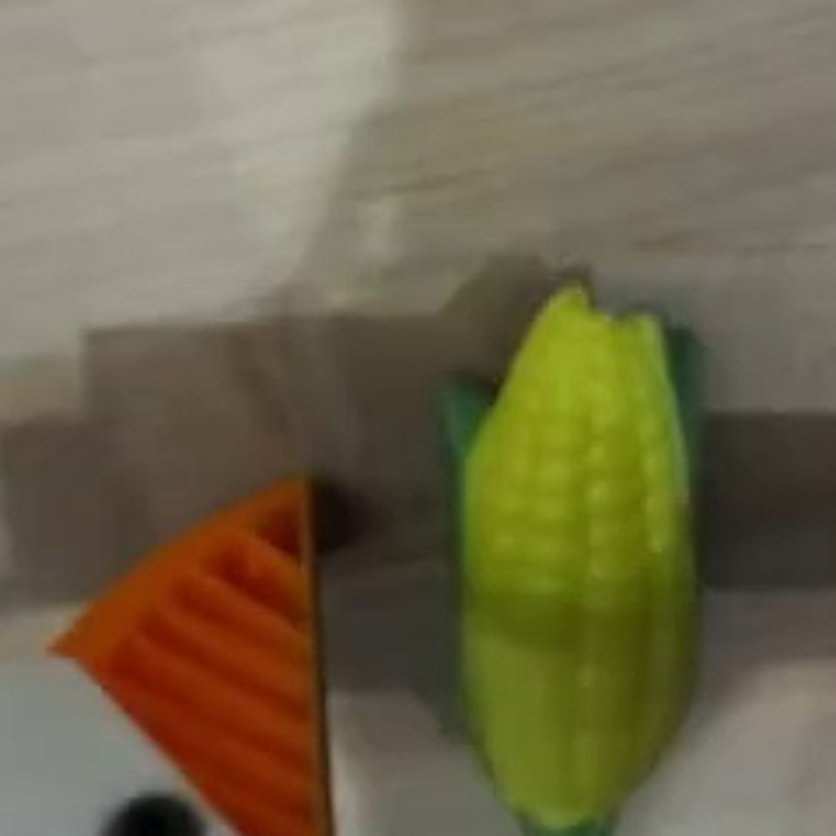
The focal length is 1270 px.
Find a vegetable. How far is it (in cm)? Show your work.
Pixel: (578, 578)
Endpoints: (460, 572), (694, 564)
Span in pixels = sqrt((694 - 460)^2 + (572 - 564)^2) = 234 px
Actual span: about 3.4 cm
Distance from the camera = focal length * actual span / span in pixels = 1270 * 3.4 / 234 = 18.5 cm
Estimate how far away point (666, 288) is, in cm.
17.8
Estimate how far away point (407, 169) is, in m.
0.167
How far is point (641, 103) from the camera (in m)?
0.166
